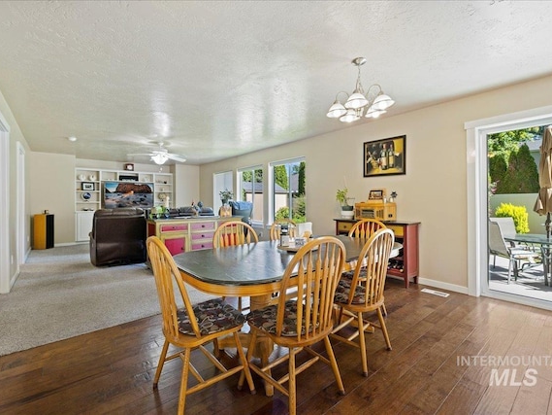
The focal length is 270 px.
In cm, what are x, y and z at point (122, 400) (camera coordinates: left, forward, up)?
(89, 154, -112)

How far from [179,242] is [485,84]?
4550 millimetres

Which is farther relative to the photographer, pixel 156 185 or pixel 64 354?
pixel 156 185

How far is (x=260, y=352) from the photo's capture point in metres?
1.90

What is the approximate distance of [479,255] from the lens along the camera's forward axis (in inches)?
135

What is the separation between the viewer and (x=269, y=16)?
73.3 inches

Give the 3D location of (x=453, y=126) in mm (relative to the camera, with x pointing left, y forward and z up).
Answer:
(-2238, 3538, 1019)

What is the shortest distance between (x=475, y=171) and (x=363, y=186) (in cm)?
151

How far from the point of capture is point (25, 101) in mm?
3317

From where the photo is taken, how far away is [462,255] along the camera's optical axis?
3500 mm

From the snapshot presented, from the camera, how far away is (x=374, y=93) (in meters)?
3.22

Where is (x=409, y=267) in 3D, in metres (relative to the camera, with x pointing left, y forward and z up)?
(-1.79, 3.74, -0.81)

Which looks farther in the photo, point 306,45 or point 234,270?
point 306,45

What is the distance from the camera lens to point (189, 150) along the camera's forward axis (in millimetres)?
6566

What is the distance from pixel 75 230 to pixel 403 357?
825 cm

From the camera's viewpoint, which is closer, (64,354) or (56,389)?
(56,389)

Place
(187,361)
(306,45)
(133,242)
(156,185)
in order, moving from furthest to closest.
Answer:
1. (156,185)
2. (133,242)
3. (306,45)
4. (187,361)

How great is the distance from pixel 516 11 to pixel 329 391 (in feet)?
9.05

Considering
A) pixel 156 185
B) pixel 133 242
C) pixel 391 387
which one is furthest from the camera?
pixel 156 185

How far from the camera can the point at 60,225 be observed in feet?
22.9

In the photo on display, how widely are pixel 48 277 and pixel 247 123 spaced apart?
12.7 feet

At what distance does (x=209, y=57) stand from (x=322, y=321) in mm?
2308

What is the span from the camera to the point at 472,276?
339 cm
